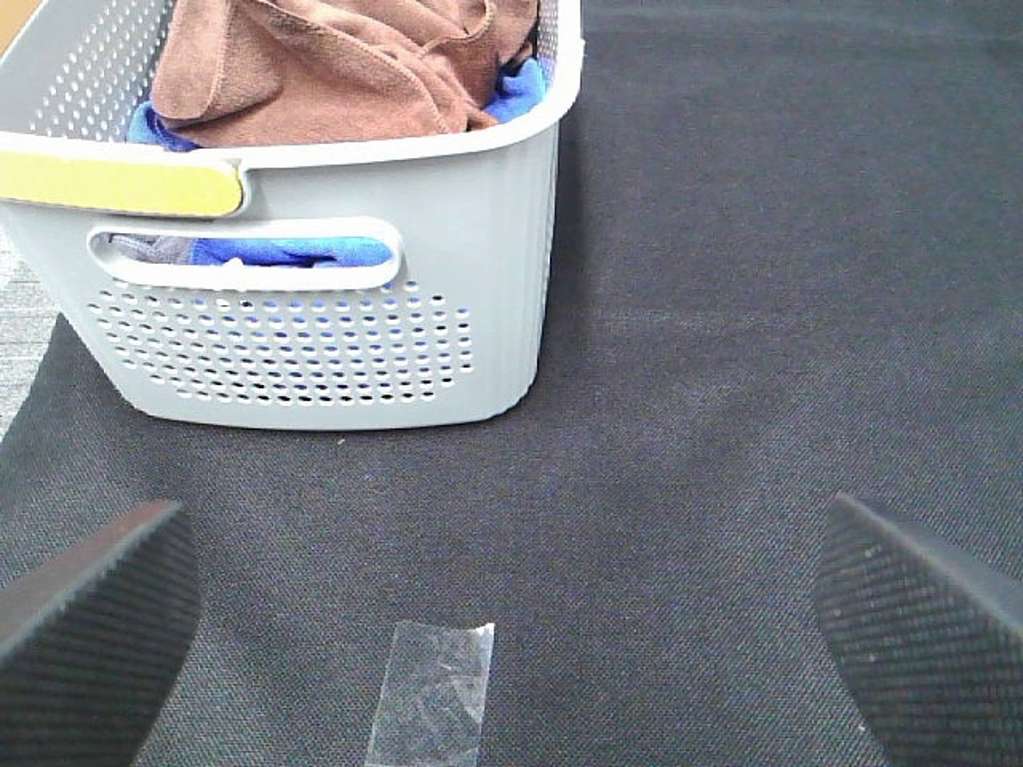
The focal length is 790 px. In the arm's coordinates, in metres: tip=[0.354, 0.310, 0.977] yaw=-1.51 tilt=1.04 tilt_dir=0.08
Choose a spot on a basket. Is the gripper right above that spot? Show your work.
Basket: pixel (318, 344)
Going straight down, the gripper lands: below the picture
Offset right in the picture ≈ -0.088 m
Offset up in the picture ≈ 0.177 m
Picture right, in the arm's axes = (cos(yaw), sin(yaw)) = (cos(-1.51), sin(-1.51)) = (0.061, -0.998)
Picture up, in the arm's axes = (-sin(yaw), cos(yaw)) = (0.998, 0.061)
Move = offset right × picture right + offset up × picture up = -0.088 × (0.061, -0.998) + 0.177 × (0.998, 0.061) = (0.171, 0.099) m
Goal = tip + move = (0.354, 0.310) + (0.171, 0.099) = (0.525, 0.409) m
Length of the move = √(0.171² + 0.099²) = 0.198 m
Lined up (within 0.02 m)? 0.198 ≥ 0.02, so no
